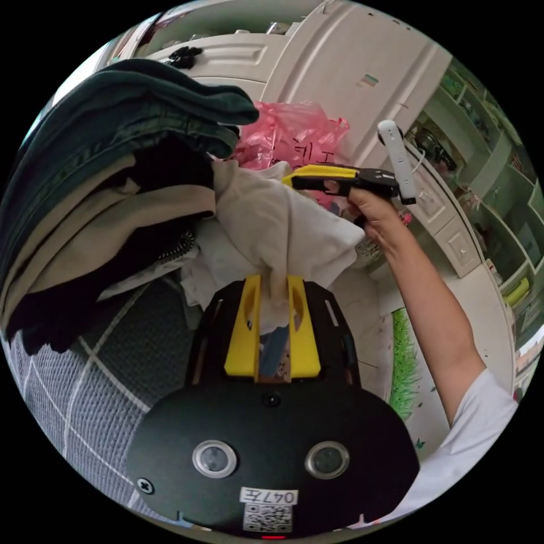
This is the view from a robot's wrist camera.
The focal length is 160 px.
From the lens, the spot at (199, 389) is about 4.7 centimeters away.
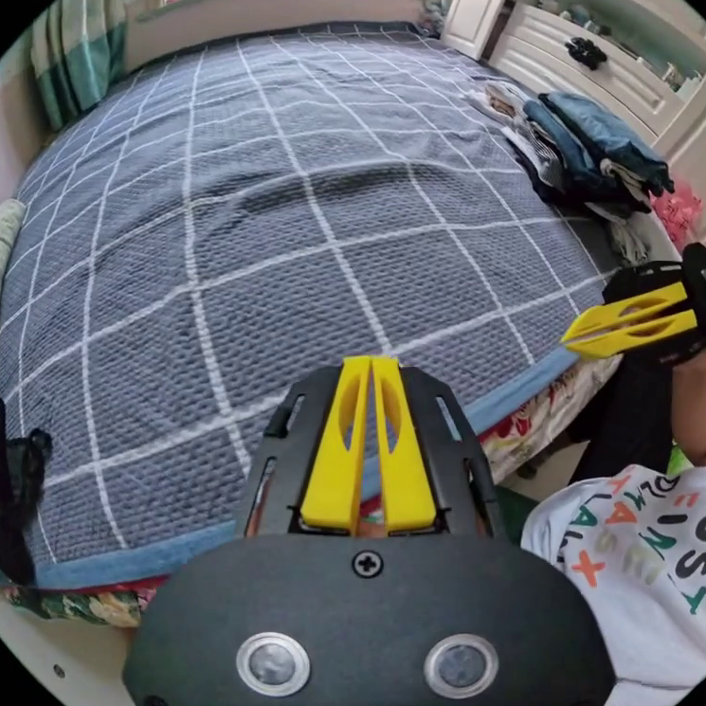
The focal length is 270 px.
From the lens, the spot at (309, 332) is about 26.5 centimeters away.
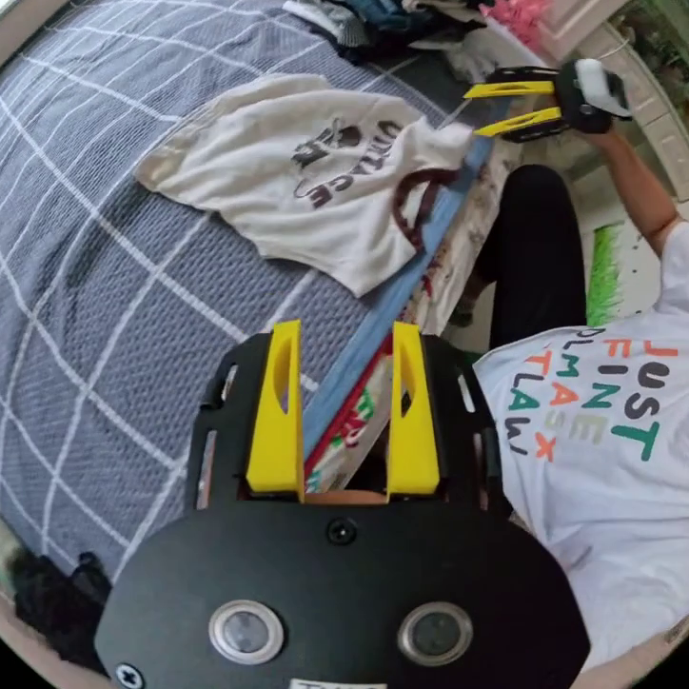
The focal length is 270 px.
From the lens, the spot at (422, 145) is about 33.5 centimeters away.
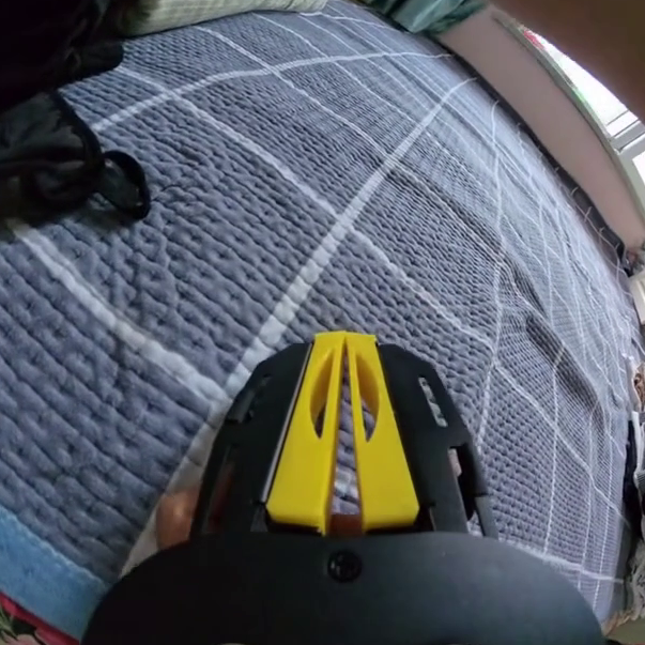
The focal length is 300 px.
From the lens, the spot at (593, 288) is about 66.2 centimeters away.
